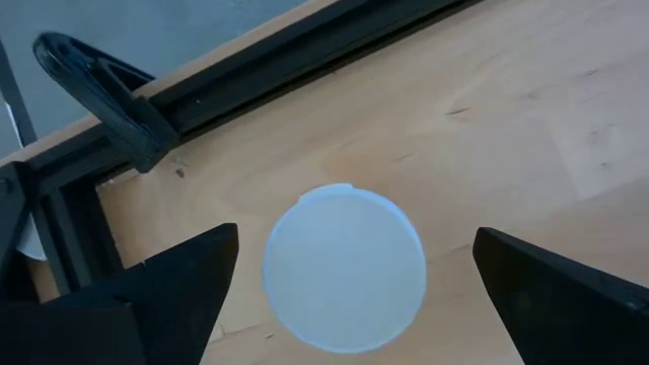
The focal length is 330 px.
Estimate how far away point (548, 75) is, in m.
0.141
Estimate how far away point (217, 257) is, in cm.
8.8
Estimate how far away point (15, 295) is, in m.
0.170
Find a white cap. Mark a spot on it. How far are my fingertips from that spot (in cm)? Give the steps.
Where the fingertips would meet: pixel (357, 242), depth ~ 11.0 cm
White cap: pixel (346, 259), depth ~ 8.7 cm
Ahead = object depth - fingertip depth = 8.7 - 11.0 = -2.3 cm
Right of the fingertips ~ -0.5 cm
Down from the fingertips ~ 0.1 cm
Straight-line distance = sqrt(ahead**2 + right**2 + down**2) = sqrt((-2.3)**2 + (-0.5)**2 + 0.1**2) = 2.4 cm
